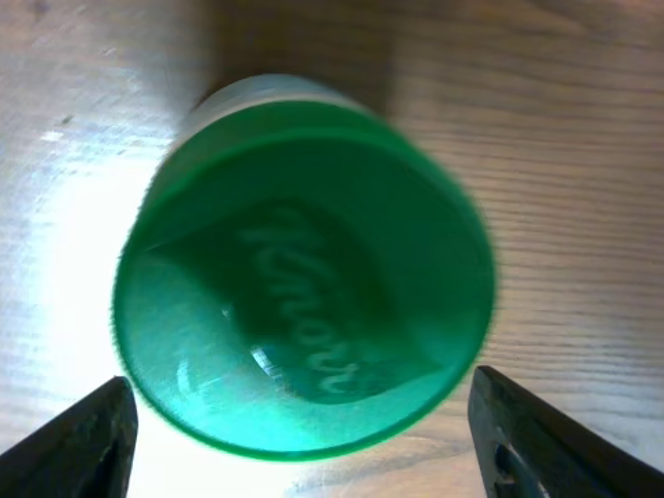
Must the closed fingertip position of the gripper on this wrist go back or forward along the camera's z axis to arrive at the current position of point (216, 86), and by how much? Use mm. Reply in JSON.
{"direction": "forward", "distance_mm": 39}

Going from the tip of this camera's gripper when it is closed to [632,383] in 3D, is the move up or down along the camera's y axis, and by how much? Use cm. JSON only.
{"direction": "down", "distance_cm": 3.0}

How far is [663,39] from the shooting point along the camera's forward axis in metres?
0.156

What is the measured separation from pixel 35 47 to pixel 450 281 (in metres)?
0.129

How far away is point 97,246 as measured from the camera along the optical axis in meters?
0.148

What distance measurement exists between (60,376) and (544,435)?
0.557ft

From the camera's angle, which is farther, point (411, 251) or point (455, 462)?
point (455, 462)

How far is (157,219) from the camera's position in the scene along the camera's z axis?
63 millimetres

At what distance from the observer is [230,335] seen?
0.071 meters

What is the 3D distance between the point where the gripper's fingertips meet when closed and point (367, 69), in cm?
10.3

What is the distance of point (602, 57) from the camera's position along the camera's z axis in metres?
0.154

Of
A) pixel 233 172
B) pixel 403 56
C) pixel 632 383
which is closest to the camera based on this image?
pixel 233 172

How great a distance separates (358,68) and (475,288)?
93mm

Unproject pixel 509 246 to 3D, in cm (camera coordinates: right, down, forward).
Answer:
(6.8, -0.1, 18.0)

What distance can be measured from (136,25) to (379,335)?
4.39 inches

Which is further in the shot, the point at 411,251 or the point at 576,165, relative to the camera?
the point at 576,165

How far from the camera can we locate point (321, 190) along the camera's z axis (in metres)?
0.066

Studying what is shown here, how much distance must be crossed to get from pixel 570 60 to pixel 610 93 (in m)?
0.021

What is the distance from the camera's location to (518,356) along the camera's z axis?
0.675 feet

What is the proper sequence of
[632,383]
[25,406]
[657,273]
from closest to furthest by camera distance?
[25,406]
[657,273]
[632,383]

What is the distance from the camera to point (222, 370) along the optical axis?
0.240 feet

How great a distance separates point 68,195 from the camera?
139 mm

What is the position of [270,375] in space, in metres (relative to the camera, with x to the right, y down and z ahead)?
(-0.010, 0.021, 0.075)

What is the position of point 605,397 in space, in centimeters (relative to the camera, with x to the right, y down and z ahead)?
(13.1, 7.2, 22.8)

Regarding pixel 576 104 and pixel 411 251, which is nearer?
pixel 411 251

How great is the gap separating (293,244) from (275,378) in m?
0.024

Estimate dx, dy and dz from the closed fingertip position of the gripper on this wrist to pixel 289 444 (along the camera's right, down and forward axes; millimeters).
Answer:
(1, 1, -14)
